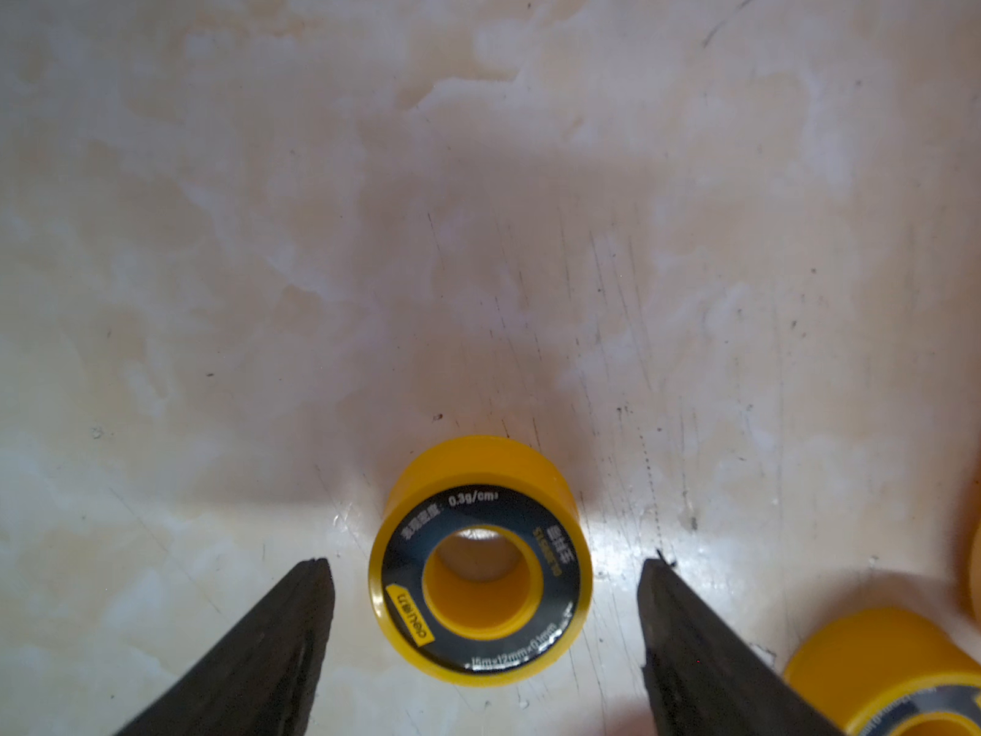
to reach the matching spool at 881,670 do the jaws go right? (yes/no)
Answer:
yes
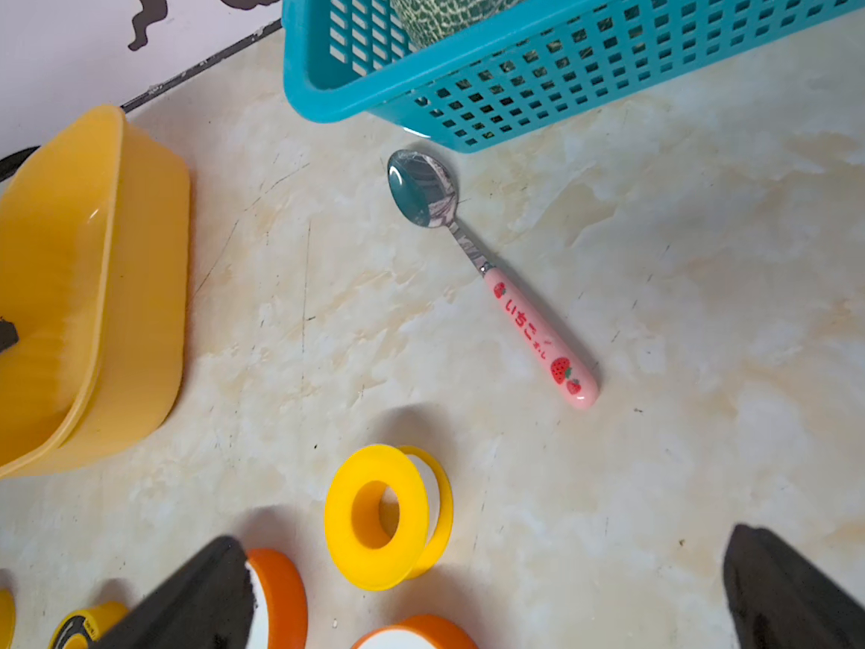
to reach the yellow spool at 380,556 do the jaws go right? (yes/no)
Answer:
no
